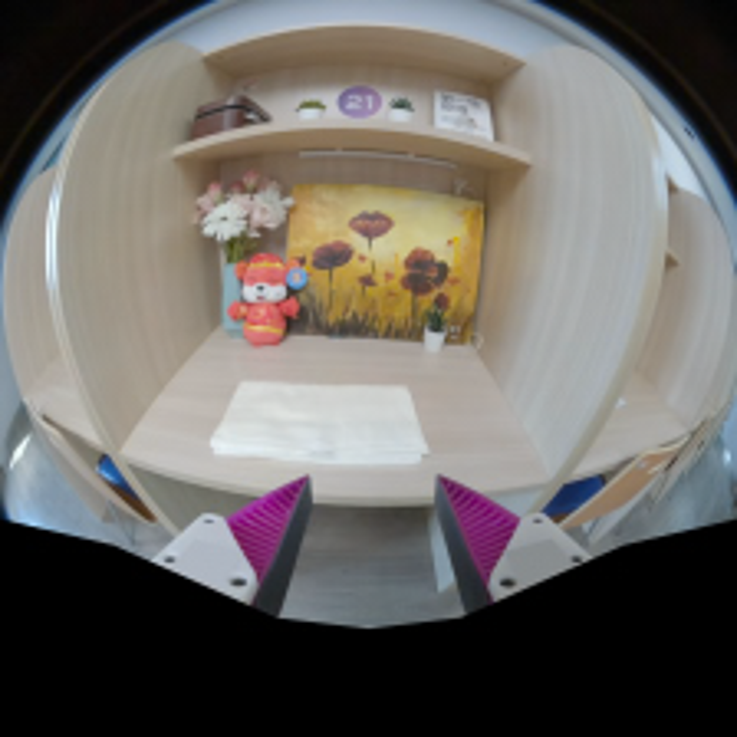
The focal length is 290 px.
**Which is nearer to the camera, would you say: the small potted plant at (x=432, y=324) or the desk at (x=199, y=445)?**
The desk.

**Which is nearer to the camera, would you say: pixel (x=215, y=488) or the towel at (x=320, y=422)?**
Pixel (x=215, y=488).

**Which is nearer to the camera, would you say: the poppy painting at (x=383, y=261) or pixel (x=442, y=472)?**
Pixel (x=442, y=472).

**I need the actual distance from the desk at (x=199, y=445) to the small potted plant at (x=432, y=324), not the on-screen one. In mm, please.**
Roughly 580 mm.

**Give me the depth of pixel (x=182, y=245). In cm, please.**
Roughly 51.1 cm.

